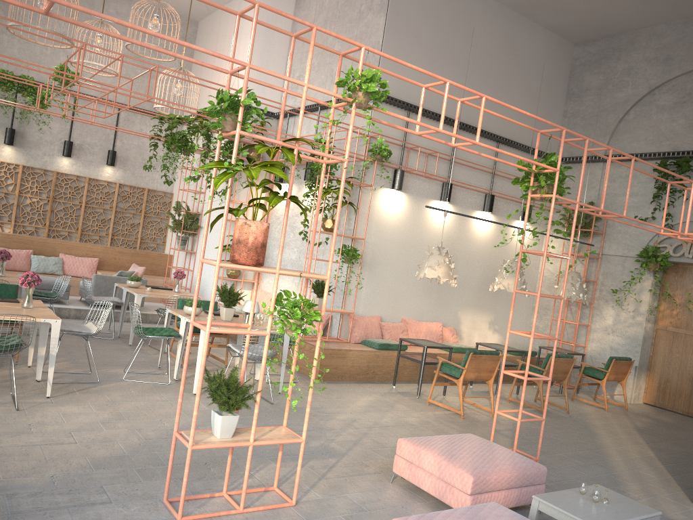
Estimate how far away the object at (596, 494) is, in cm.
441.0
